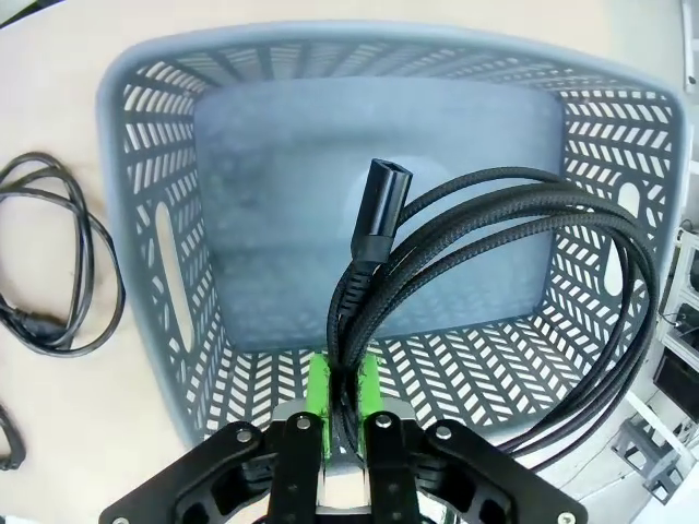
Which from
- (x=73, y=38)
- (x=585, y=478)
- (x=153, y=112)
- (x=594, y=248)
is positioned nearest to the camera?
(x=153, y=112)

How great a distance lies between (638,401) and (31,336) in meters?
2.296

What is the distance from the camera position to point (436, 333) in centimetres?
32.6

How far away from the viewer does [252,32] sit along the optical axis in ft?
0.387

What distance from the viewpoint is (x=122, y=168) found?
13.2cm

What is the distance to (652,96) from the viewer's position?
0.576 feet

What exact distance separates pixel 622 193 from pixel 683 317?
1922 millimetres

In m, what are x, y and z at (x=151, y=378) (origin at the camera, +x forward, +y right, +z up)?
(0.305, -0.173, -0.094)

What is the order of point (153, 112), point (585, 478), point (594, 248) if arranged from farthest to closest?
point (585, 478)
point (594, 248)
point (153, 112)

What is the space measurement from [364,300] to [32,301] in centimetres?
30.3

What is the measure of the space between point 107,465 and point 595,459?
2999 millimetres

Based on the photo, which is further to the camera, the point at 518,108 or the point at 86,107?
the point at 518,108

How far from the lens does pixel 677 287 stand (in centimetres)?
142.0

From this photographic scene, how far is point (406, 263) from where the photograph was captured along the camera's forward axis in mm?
123

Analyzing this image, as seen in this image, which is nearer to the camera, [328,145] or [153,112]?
[153,112]

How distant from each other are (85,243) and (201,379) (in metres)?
0.139

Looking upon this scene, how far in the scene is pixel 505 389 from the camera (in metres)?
0.259

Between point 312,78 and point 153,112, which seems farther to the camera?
point 312,78

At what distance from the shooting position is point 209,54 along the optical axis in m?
0.130

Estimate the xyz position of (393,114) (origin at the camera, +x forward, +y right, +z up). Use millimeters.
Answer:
(254, 30, 106)

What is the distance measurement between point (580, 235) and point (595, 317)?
0.066 m

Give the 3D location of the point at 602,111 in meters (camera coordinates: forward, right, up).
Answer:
(0.227, 0.182, 0.114)

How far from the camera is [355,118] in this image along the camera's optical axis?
0.251 meters
